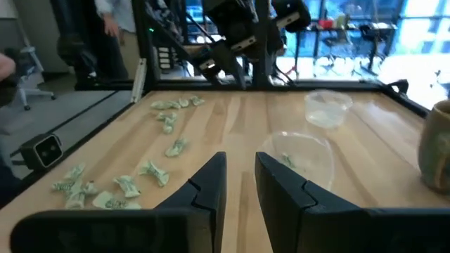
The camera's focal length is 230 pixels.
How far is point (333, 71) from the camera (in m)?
3.45
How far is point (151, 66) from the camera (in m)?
0.73
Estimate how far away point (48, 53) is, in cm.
369.7
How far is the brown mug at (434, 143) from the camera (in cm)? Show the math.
Actual size ≈ 11.0 cm
Opposite edges: (434, 106), (434, 189)
Apparent size = 189 - 106 = 83 px
Distance from the camera = focal length · actual size / apparent size = 230 · 11.0 / 83 = 30.5 cm
